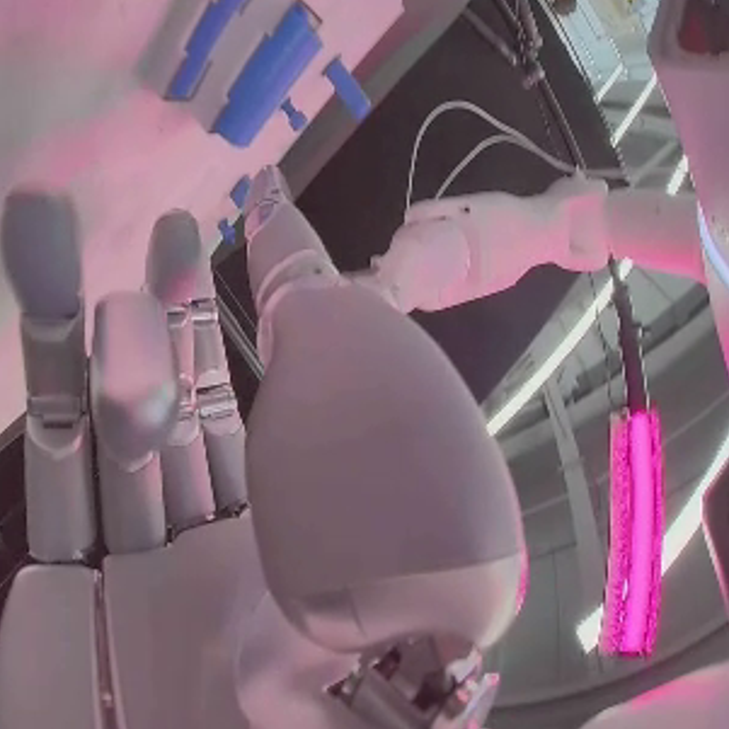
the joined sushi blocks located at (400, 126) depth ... Not in view
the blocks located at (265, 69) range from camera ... 11.3 cm
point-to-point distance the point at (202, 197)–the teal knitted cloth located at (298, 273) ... Not in the image
